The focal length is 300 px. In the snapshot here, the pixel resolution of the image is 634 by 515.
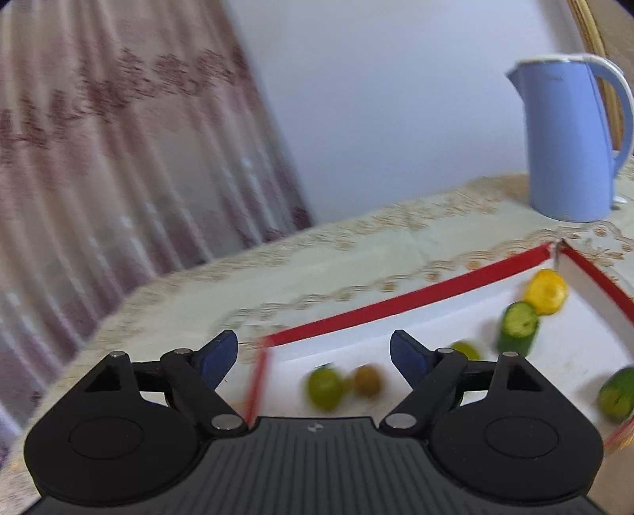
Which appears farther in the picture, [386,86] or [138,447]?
[386,86]

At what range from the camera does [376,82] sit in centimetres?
95.6

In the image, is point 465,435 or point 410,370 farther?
point 410,370

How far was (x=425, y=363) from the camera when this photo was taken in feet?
0.34

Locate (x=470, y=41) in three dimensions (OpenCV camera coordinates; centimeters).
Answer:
(57.4, -81.8, 75.1)

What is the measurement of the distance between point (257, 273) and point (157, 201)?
0.60 metres

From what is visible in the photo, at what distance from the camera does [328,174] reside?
1224 millimetres

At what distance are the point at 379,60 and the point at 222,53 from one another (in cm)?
65.0

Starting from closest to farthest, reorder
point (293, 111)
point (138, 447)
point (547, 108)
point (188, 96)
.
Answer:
point (138, 447) → point (547, 108) → point (188, 96) → point (293, 111)

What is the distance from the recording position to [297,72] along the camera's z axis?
1.02 metres

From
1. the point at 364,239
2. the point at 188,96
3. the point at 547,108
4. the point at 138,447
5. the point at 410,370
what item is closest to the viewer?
the point at 138,447

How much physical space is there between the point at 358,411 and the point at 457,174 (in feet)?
3.57

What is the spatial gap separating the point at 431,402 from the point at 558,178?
0.40m

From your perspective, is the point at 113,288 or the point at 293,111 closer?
the point at 113,288

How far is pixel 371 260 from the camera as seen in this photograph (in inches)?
15.81

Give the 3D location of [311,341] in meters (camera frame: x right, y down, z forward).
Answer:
(-0.003, 0.074, 0.274)

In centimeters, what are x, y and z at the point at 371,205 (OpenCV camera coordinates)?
(23.8, -24.5, 123.0)

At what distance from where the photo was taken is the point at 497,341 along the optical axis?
0.20m

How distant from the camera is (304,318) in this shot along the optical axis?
340 millimetres

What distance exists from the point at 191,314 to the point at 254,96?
103.7 centimetres

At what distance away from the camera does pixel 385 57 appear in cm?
89.1

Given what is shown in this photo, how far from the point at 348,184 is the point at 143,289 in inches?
35.35

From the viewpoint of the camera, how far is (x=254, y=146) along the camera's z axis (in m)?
1.17
